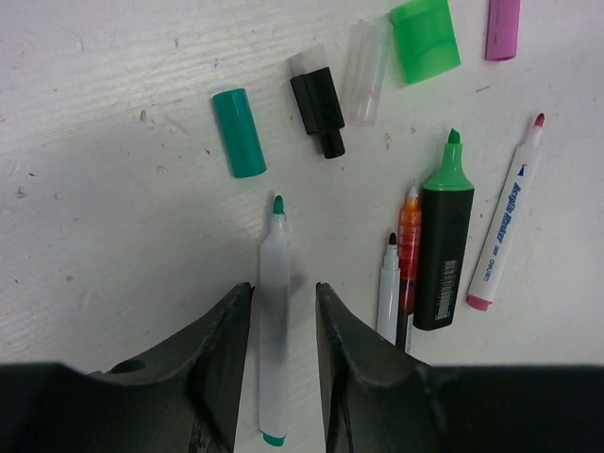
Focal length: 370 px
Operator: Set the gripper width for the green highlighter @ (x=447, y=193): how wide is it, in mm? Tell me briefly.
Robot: The span of the green highlighter @ (x=447, y=193) from edge to edge is 22 mm.
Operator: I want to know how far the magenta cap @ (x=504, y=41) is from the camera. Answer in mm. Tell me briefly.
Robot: The camera is separated from the magenta cap @ (x=504, y=41) by 174 mm.
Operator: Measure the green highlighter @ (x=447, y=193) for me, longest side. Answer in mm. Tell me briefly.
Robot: The estimated length of the green highlighter @ (x=447, y=193) is 98 mm.
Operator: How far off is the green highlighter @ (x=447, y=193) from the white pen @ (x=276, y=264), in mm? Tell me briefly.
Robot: The distance from the white pen @ (x=276, y=264) to the green highlighter @ (x=447, y=193) is 85 mm.
